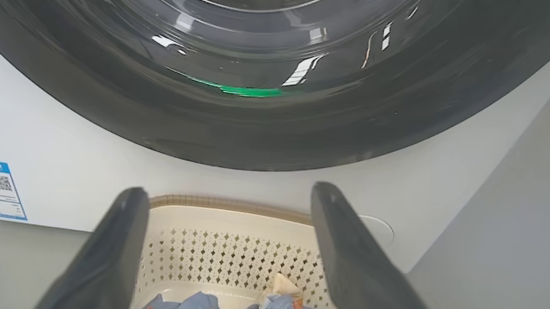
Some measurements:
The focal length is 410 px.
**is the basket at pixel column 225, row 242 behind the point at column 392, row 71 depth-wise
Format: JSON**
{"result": true}

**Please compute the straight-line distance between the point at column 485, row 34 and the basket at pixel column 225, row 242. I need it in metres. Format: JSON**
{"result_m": 0.330}

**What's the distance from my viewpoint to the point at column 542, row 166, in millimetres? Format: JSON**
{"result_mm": 850}

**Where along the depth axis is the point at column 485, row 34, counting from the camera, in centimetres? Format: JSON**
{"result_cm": 28.6}

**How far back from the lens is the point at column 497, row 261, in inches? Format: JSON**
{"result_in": 25.5}

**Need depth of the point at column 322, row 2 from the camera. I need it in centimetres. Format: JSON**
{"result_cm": 33.4}

